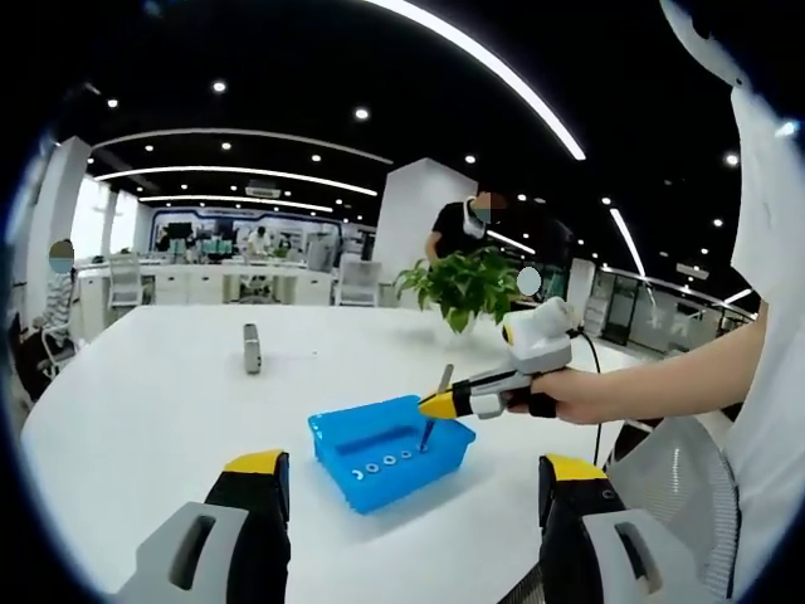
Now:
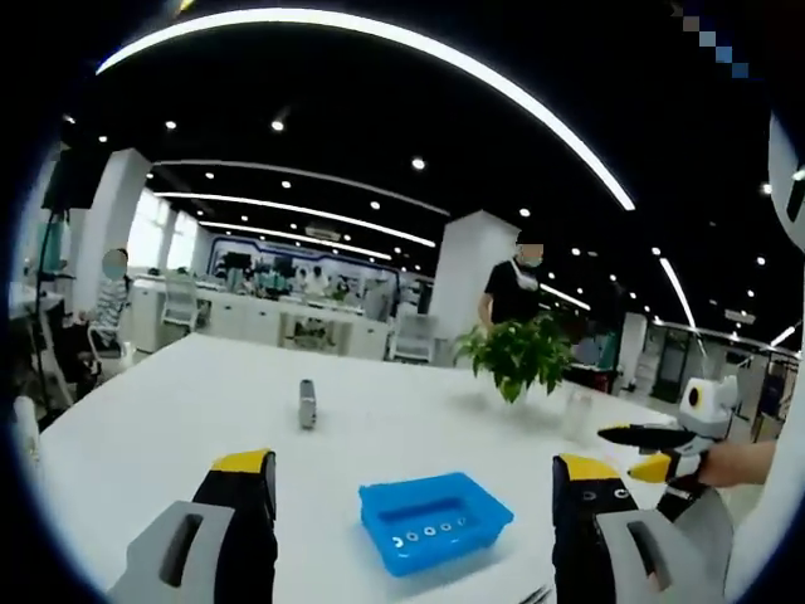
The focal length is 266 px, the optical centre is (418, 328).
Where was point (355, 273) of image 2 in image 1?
[296, 229]
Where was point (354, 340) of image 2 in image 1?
[298, 293]
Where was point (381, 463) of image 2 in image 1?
[331, 397]
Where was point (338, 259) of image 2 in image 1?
[279, 217]
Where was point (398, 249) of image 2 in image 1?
[339, 201]
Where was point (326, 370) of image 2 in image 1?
[269, 316]
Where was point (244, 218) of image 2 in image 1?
[184, 187]
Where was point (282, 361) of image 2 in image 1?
[225, 315]
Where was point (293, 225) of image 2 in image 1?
[233, 187]
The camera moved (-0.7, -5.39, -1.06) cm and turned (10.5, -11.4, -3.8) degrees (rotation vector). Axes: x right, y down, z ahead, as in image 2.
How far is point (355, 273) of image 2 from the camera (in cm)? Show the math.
Match in image 1: (296, 229)
Lens distortion: too large to triangulate
Depth by eye ~ 527.1 cm
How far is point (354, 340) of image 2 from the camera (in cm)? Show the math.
Match in image 1: (298, 293)
Lens distortion: too large to triangulate
Depth by eye ~ 278.1 cm
